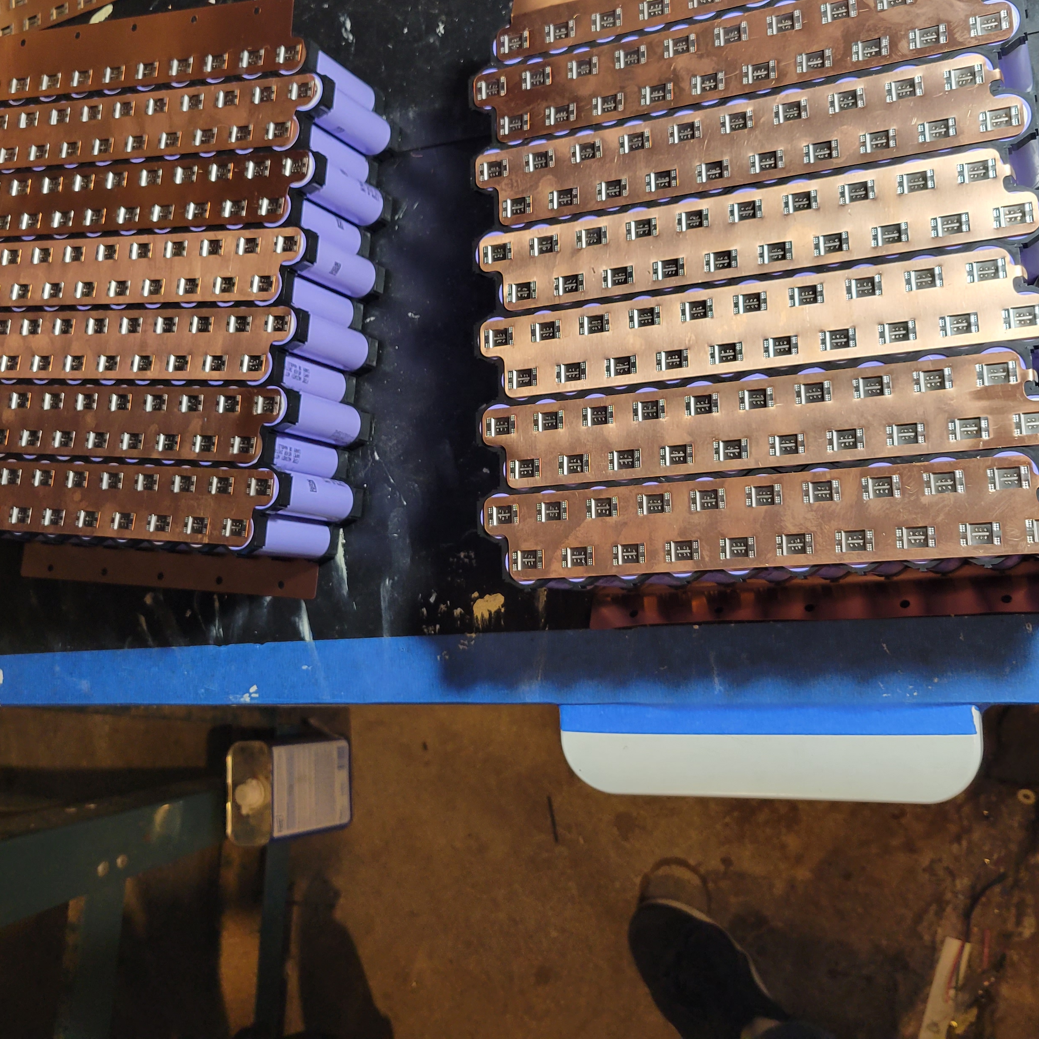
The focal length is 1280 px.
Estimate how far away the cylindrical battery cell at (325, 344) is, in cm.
63.0
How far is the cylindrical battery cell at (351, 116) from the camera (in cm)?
64.6
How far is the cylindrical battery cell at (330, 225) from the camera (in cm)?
64.3
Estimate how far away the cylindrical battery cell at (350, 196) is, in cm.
64.1
